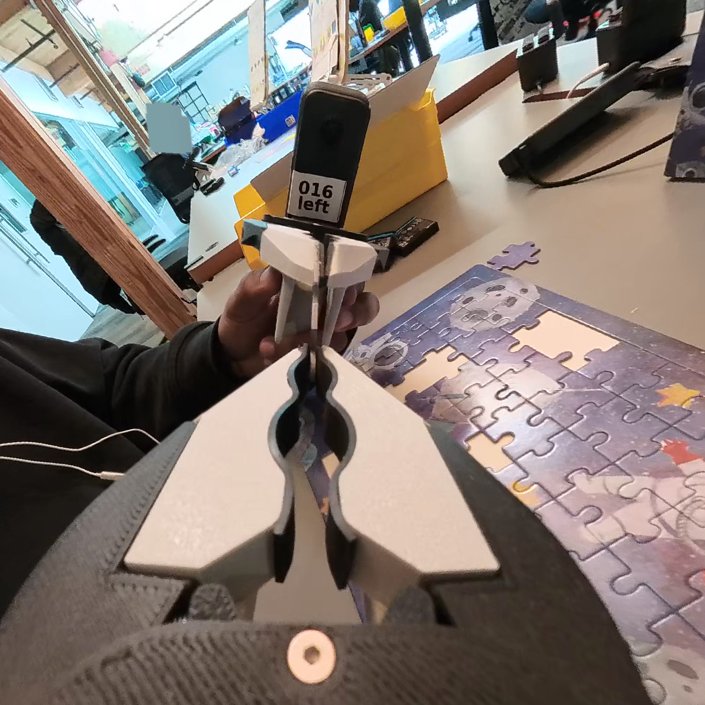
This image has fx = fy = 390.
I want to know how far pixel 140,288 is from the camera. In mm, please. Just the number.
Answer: 1777
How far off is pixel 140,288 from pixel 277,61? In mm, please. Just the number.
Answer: 4775
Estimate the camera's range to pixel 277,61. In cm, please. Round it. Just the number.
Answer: 522
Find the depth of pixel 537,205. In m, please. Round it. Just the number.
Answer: 0.40
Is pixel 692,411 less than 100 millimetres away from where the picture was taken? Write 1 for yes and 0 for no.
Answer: 0
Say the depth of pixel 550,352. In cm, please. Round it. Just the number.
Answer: 26
